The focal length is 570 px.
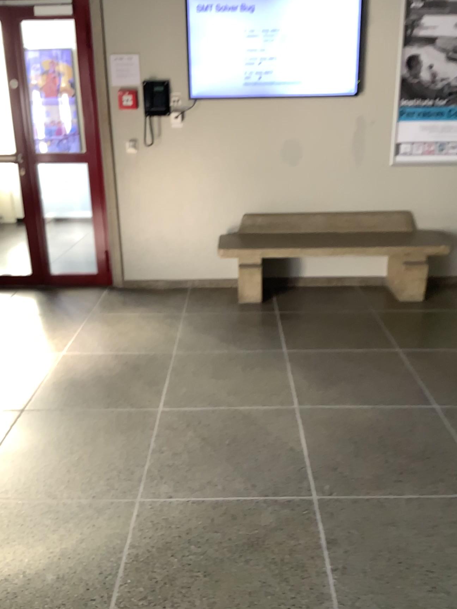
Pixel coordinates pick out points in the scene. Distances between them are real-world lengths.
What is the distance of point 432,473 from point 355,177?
2.70 metres

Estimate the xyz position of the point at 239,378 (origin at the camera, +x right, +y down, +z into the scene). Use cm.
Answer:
(6, 41, 316)

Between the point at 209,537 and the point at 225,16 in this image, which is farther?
the point at 225,16

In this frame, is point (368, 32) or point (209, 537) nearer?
point (209, 537)

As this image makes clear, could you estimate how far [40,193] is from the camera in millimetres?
4711

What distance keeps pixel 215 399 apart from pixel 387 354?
1.14 m

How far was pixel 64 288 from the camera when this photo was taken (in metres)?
4.67

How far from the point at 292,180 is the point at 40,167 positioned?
2102 millimetres

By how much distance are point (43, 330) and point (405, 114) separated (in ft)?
10.1

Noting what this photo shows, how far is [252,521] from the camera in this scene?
6.90ft

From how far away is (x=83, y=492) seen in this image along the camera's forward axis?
2.28m

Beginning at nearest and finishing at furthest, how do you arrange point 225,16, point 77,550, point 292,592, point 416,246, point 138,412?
point 292,592, point 77,550, point 138,412, point 225,16, point 416,246

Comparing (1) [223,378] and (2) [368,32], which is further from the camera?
(2) [368,32]

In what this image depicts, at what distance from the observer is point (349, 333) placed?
3732 mm

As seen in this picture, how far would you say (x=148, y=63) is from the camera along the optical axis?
4.19 meters

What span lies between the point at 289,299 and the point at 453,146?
1.72m

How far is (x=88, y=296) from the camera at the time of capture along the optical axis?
177 inches

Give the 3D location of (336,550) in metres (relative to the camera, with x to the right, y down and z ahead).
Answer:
(0.37, 0.84, 1.96)

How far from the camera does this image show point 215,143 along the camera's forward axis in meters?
4.37

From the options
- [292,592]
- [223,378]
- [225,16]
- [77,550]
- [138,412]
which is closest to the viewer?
[292,592]

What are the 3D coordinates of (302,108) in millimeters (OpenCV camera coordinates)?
(560, -1480, 4268)

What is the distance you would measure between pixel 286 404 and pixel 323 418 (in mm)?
213

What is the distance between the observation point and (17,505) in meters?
2.22
